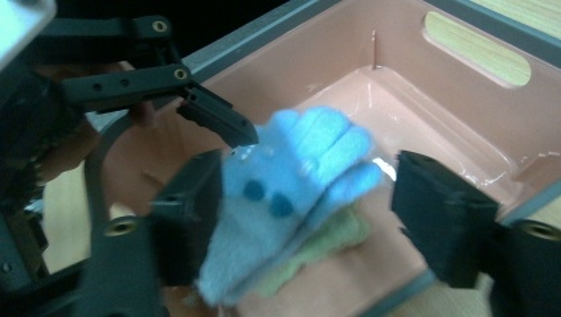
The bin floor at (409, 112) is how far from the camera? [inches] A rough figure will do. ~10 in
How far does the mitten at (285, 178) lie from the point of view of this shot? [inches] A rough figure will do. ~7 in
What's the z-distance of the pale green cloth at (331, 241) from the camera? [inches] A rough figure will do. ~7 in
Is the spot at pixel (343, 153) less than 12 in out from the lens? Yep
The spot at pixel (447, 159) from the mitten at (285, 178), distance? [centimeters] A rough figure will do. ~14 cm
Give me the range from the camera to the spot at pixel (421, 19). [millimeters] ~212 mm
